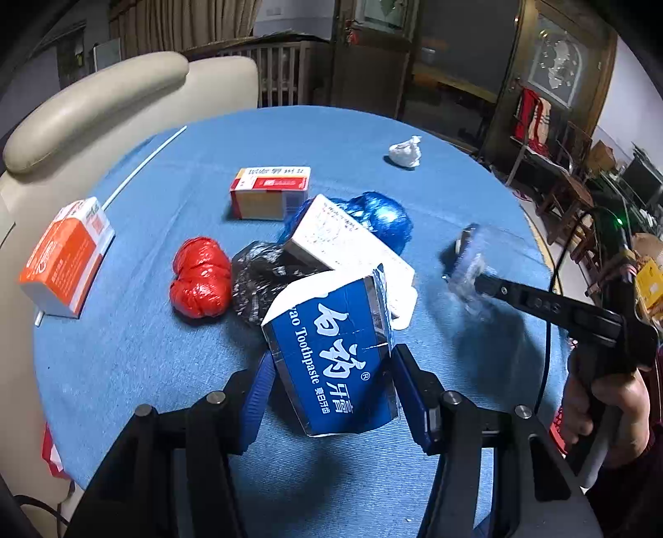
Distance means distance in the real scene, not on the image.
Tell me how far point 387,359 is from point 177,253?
19.1cm

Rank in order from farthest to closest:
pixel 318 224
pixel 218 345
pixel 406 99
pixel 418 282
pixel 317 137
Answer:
pixel 406 99
pixel 317 137
pixel 418 282
pixel 218 345
pixel 318 224

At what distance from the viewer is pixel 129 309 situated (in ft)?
0.665

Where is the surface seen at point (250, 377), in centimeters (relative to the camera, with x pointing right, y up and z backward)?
(-3.1, -3.6, -8.9)

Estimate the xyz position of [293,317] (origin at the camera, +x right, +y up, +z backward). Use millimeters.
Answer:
(-16, -15, -112)

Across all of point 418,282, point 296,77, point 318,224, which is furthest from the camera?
point 296,77

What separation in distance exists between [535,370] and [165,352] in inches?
14.35

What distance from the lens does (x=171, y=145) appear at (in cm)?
43.7

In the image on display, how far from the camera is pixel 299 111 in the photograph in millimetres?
571

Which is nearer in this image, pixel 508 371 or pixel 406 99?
pixel 508 371

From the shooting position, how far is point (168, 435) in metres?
0.060

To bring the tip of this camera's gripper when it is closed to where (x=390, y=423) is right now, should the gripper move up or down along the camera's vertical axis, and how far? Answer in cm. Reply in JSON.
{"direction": "down", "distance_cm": 7.0}

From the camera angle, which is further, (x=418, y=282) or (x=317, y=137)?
(x=317, y=137)

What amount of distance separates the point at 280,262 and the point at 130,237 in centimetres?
26.0

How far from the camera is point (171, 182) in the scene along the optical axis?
339 mm

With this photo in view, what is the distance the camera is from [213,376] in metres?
0.178

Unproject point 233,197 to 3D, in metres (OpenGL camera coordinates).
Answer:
(-0.103, 0.093, -0.246)

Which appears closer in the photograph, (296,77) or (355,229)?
(355,229)

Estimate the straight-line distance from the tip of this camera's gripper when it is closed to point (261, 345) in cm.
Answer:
8.7

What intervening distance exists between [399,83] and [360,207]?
237.1 centimetres

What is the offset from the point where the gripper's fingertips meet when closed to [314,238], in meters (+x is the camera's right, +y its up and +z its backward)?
(-0.010, 0.064, -0.031)

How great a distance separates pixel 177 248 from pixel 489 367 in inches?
13.93

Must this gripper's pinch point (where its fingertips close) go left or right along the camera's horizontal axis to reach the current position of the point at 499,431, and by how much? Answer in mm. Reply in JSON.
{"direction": "right", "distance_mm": 56}

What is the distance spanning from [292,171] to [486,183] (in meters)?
0.404

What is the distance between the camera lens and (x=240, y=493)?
0.408 feet

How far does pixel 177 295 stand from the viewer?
6.84 inches

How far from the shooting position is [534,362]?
0.200 m
